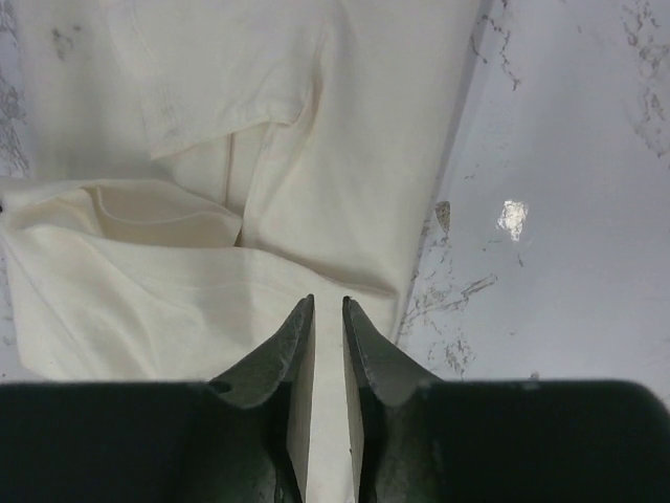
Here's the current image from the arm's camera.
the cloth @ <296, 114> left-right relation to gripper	left
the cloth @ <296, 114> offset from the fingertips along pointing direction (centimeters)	10.1
